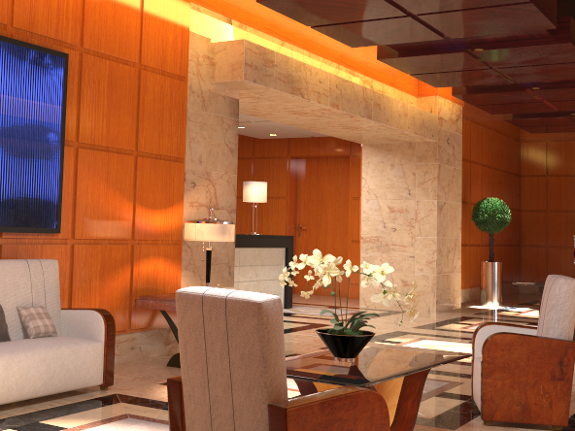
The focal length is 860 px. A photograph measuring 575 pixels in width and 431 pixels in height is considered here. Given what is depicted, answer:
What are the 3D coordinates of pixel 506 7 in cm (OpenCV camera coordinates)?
(196, -188, 786)

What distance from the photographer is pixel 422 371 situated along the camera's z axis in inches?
205

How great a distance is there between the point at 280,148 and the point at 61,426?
12.2 metres

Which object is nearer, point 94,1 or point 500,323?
point 500,323

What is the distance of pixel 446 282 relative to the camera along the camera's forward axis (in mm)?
14567

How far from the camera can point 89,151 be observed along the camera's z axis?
711 cm

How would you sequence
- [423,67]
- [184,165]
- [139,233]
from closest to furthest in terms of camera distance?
1. [139,233]
2. [184,165]
3. [423,67]

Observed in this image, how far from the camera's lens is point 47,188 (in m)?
6.60

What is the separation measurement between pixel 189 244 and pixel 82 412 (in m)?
3.18

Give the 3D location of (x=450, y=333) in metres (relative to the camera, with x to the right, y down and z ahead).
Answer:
(2.02, 1.47, 11.15)

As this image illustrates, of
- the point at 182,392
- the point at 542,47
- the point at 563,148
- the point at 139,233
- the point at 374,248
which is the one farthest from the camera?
the point at 563,148

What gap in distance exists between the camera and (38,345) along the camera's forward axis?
5731 millimetres

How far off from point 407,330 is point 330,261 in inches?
261

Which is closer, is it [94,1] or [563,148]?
[94,1]

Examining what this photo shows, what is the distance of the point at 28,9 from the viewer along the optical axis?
6432 mm

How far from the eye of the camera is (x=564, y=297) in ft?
18.9

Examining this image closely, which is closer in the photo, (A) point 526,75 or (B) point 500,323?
(B) point 500,323

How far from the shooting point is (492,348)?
5734mm

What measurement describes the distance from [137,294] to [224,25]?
10.2ft

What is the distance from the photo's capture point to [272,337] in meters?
3.20

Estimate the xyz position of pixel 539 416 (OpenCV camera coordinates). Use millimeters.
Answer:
(1574, 1261, 5692)

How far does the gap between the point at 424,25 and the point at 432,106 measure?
5680 mm

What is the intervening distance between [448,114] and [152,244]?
8011 millimetres
